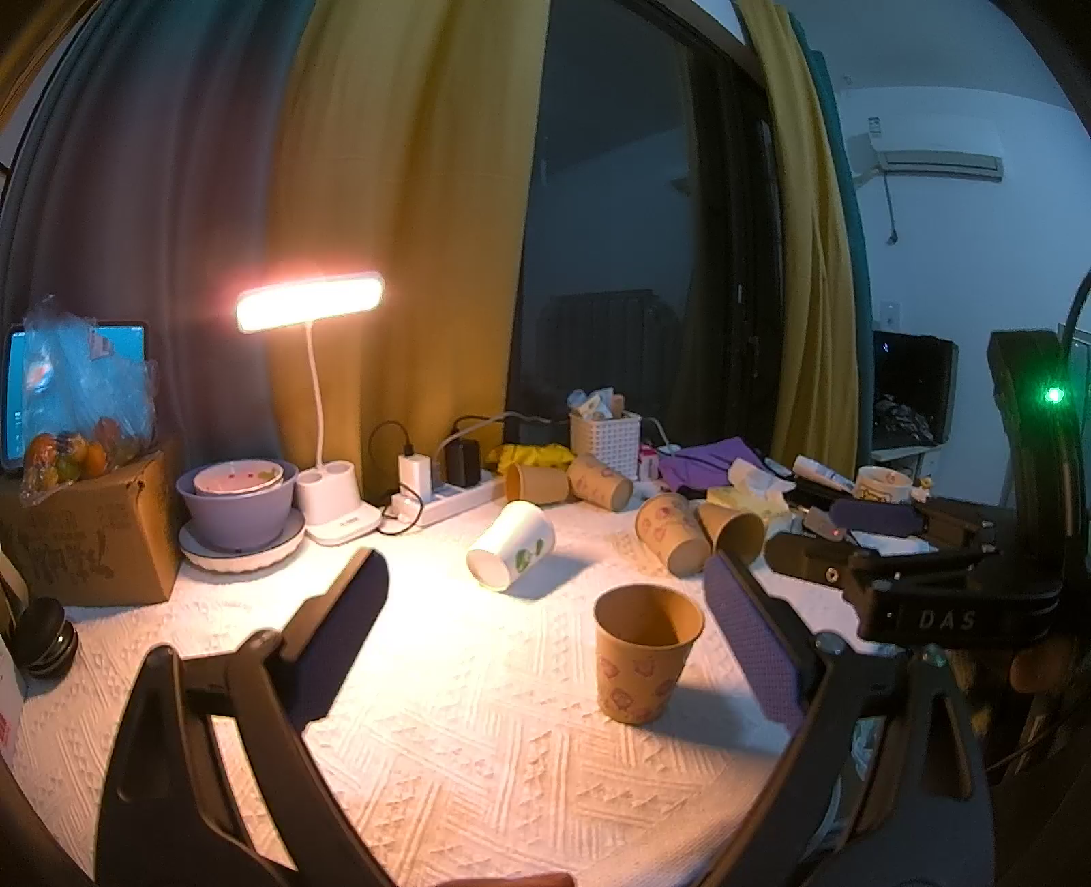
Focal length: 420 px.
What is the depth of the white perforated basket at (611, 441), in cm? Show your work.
Real span: about 11.9 cm
Opposite edges: (570, 442), (638, 446)
Span in pixels = sqrt((638 - 570)^2 + (446 - 442)^2) = 68 px
Depth = focal length * real span / span in pixels = 420 * 11.9 / 68 = 73.5 cm
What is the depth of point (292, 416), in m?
0.487
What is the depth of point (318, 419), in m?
0.485
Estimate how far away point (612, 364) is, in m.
1.020
